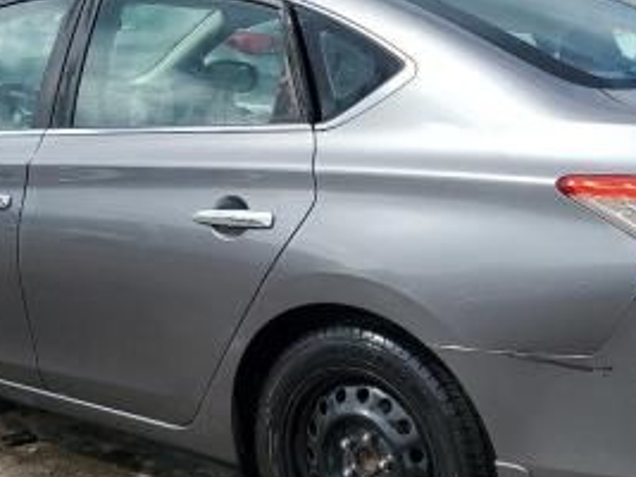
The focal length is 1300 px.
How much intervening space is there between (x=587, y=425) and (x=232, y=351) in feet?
3.21

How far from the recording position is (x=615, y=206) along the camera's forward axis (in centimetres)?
266

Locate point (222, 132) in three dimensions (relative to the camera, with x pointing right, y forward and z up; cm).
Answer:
(-25, 338, 27)

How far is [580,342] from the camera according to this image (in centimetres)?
269

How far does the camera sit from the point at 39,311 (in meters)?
3.78

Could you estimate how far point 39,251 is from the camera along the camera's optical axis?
3.73 meters

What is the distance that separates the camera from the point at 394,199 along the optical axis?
2.97 metres

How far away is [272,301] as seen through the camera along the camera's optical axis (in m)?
3.16

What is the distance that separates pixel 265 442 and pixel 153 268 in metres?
0.54

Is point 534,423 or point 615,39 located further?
point 615,39

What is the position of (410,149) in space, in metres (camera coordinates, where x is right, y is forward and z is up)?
(0.21, 2.97, 0.20)

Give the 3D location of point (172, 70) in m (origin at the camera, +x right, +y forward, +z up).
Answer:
(-0.40, 3.60, 0.46)

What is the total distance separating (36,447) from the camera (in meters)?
4.37

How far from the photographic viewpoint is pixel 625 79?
3075 millimetres

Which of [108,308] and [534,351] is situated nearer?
[534,351]

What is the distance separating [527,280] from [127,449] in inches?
78.7

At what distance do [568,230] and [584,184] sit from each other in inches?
3.9

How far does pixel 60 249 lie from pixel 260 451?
0.84 meters

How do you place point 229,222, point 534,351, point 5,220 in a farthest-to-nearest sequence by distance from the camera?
point 5,220 > point 229,222 > point 534,351

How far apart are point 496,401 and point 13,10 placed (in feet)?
6.94

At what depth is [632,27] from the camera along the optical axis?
3586 millimetres

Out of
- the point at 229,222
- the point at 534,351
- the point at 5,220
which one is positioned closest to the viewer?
the point at 534,351

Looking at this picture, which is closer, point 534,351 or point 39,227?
point 534,351
